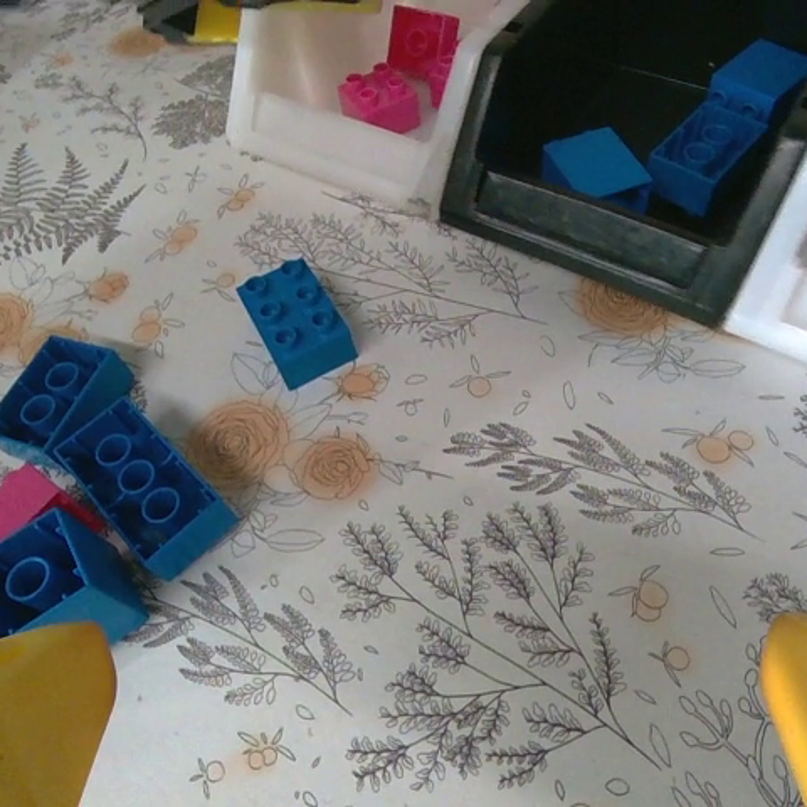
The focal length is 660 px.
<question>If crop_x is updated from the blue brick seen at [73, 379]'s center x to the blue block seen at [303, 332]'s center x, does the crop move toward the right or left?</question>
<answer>Right.</answer>
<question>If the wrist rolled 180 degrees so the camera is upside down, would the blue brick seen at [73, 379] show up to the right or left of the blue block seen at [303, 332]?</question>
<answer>Right.</answer>
